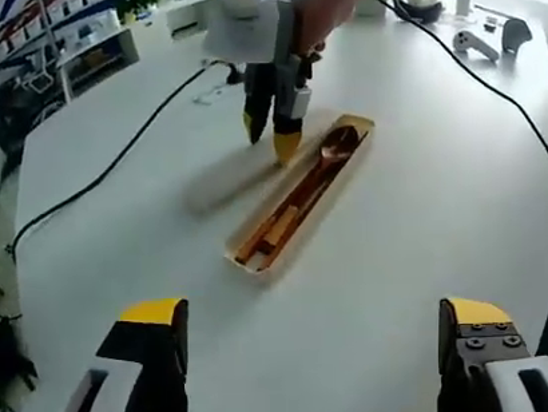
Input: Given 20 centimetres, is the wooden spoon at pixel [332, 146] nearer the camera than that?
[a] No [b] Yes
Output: [a] No
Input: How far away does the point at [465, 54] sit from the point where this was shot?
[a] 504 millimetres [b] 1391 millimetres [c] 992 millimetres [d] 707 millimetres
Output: [a] 504 millimetres
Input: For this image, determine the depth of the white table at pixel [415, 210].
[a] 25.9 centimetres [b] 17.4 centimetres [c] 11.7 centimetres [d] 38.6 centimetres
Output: [a] 25.9 centimetres
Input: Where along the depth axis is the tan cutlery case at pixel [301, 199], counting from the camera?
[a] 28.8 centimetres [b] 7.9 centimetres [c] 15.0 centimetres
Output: [a] 28.8 centimetres
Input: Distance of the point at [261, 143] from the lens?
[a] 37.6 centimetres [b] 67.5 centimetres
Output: [a] 37.6 centimetres
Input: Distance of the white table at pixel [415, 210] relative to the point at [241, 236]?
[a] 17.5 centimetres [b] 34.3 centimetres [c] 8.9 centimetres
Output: [a] 17.5 centimetres
